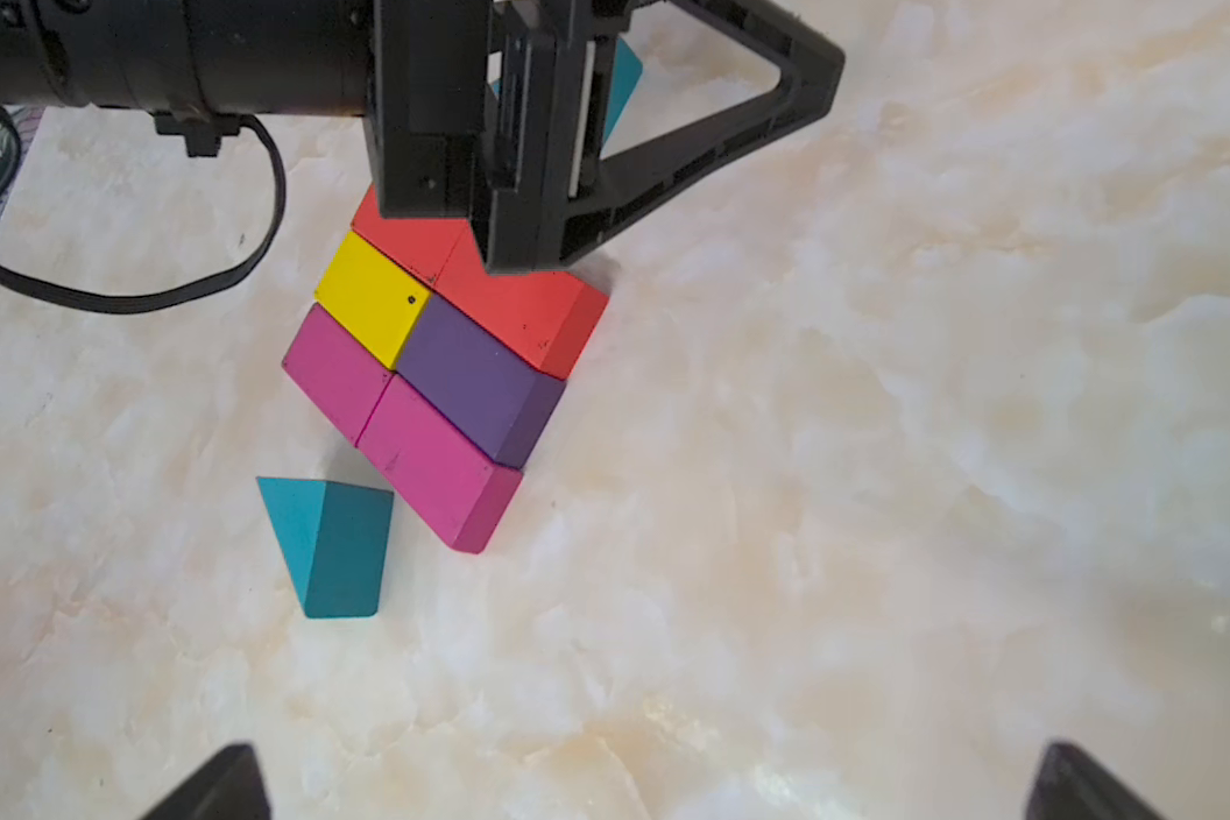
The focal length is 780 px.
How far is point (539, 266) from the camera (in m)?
0.16
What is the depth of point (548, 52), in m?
0.14
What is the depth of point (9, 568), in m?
0.41
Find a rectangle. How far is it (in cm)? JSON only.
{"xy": [465, 370], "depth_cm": 25.8}
